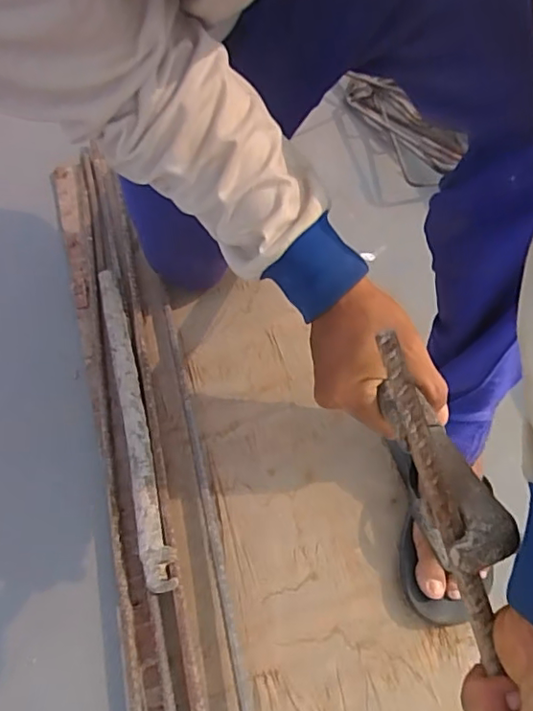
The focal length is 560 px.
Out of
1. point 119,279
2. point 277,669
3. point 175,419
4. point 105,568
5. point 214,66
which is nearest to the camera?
point 214,66

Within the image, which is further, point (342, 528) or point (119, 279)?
point (119, 279)

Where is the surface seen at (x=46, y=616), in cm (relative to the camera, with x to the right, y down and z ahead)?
(-23.9, 28.4, 61.3)

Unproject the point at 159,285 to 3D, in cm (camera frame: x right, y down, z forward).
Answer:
(-15.7, -10.4, 83.1)

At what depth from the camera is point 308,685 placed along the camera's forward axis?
1.870ft

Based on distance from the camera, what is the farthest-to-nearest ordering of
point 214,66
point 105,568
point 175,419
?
point 175,419
point 105,568
point 214,66

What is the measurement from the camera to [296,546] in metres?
0.642

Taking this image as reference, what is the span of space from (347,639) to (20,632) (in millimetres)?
350

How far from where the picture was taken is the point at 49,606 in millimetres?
617

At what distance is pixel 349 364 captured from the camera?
0.393 m

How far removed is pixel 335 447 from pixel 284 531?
122mm

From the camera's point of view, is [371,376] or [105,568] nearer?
[371,376]

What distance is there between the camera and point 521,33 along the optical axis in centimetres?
36.1

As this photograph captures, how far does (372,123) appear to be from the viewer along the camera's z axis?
3.356 ft

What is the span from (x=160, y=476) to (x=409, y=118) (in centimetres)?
74.1

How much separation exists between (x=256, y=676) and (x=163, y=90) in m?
0.545

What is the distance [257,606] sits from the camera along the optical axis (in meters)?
0.608

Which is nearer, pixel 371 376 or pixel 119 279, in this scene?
pixel 371 376

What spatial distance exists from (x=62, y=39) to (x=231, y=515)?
51.4 centimetres

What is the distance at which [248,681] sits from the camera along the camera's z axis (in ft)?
1.874

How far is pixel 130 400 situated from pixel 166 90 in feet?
1.371

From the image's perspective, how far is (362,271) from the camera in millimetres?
412

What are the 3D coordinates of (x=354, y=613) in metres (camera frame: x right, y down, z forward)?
(0.094, 0.277, 0.605)
